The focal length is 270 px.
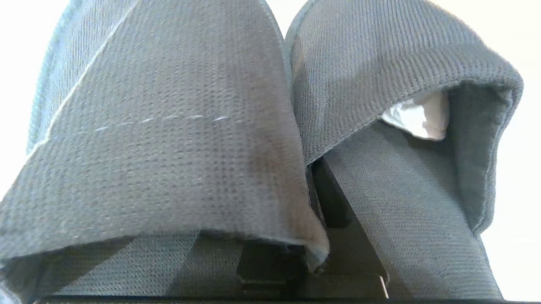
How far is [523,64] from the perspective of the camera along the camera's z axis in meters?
0.418

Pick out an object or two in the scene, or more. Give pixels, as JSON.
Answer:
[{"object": "slippers", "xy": [178, 126]}]
